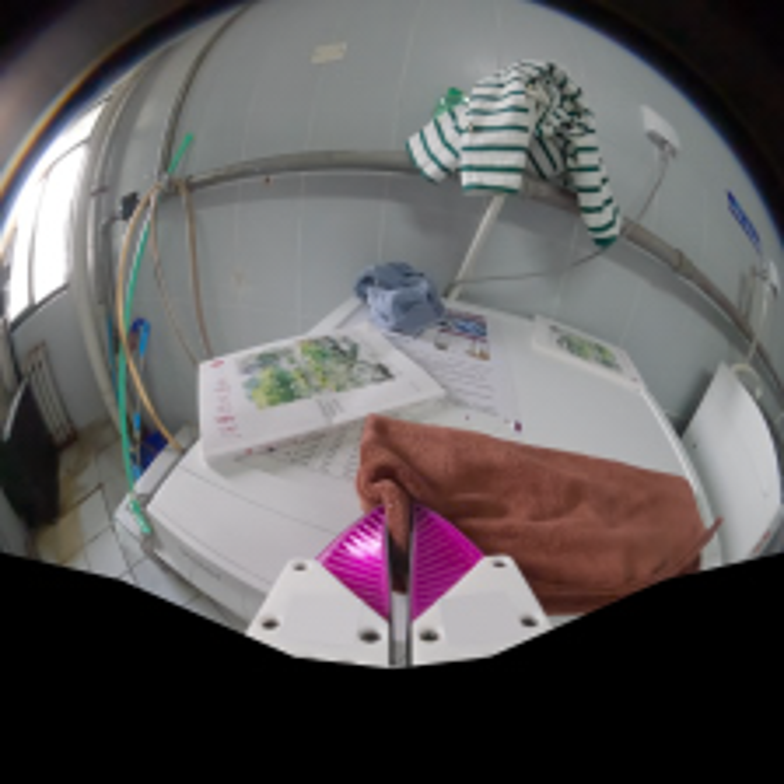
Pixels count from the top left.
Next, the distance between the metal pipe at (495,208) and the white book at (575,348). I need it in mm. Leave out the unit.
287
